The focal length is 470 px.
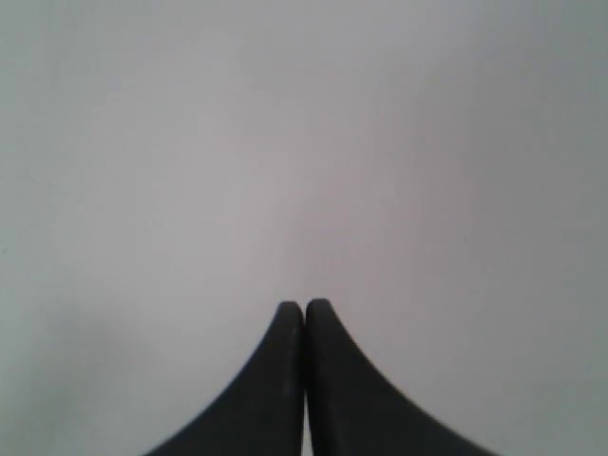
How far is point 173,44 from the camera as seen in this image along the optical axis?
365mm

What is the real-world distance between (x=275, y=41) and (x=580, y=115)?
9.33 inches

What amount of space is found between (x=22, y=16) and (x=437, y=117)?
333 millimetres

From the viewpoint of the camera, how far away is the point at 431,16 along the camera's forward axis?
1.191ft

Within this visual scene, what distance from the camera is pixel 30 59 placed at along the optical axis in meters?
0.368

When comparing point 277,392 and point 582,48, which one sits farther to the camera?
point 582,48

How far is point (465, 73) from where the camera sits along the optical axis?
35.9 centimetres

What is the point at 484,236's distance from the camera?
0.355 m

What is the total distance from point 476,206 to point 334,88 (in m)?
0.140

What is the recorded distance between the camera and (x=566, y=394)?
0.349 m

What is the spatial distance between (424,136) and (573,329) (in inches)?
7.11

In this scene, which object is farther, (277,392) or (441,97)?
(441,97)

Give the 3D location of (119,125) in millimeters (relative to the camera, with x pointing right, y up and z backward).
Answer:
(-141, 63, -364)

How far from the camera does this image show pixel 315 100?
0.361 m

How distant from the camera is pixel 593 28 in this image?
35.7cm

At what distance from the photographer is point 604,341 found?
13.72 inches

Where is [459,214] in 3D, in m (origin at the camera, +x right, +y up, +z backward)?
(0.119, -0.005, -0.356)

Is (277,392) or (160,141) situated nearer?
(277,392)

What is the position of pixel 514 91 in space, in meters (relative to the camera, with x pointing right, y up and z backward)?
(0.161, 0.088, -0.357)

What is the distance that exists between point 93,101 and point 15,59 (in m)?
0.070

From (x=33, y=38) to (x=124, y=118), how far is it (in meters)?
0.096
